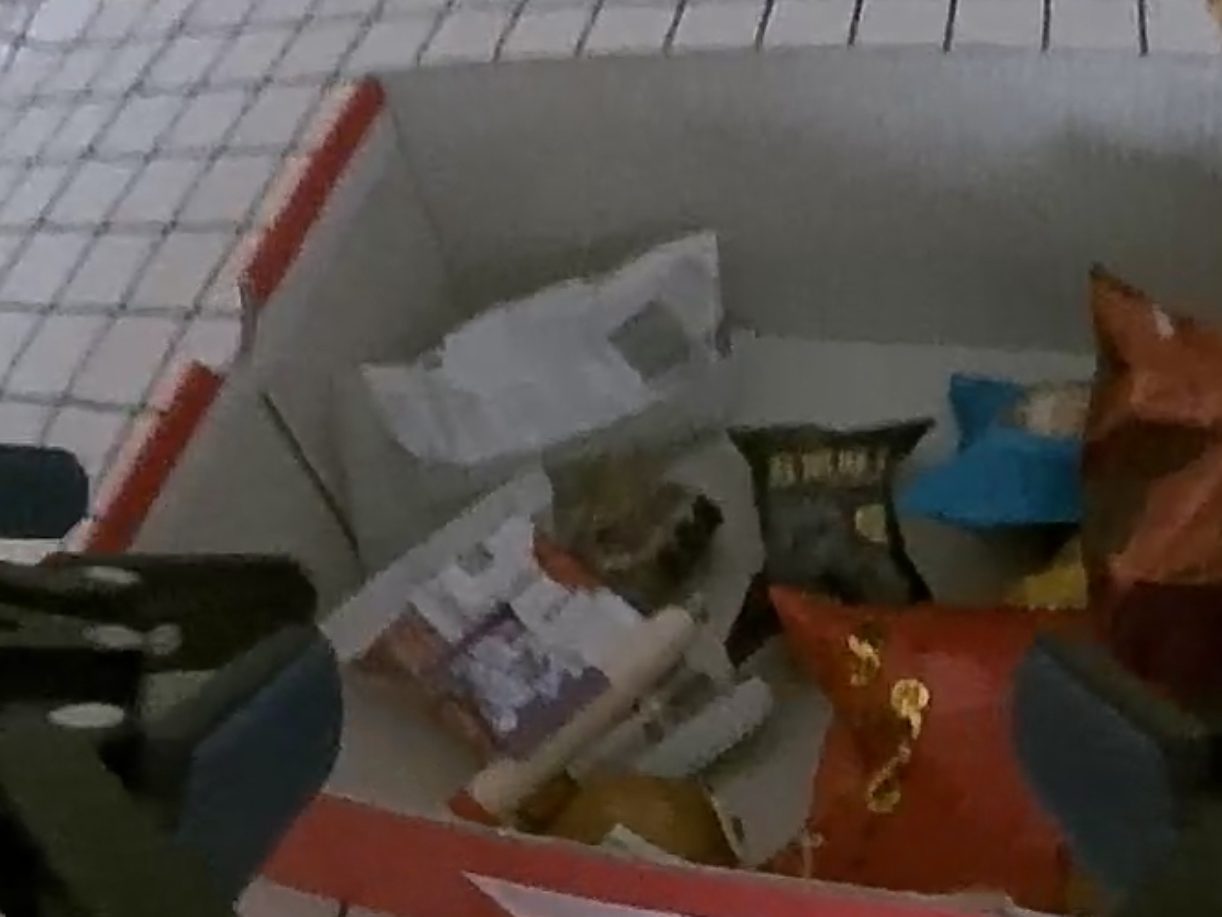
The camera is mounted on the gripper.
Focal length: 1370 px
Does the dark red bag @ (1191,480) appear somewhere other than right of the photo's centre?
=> No.
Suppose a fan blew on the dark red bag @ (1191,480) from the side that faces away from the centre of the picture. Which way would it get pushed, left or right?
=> Left.
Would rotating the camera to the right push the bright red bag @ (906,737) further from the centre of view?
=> No.
